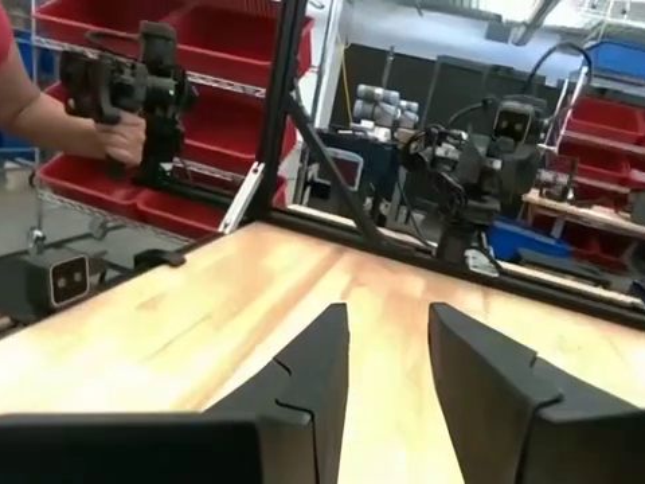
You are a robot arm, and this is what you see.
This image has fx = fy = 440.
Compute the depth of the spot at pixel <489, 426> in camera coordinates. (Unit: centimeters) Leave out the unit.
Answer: 6.5
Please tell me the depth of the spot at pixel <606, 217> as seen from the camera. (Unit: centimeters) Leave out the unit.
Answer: 265.0
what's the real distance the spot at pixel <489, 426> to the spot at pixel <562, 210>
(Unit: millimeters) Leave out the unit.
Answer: 3099
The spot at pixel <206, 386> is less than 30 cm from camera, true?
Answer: no
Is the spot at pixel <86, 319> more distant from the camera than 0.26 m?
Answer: yes
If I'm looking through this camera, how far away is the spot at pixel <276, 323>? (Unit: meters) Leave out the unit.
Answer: 0.470
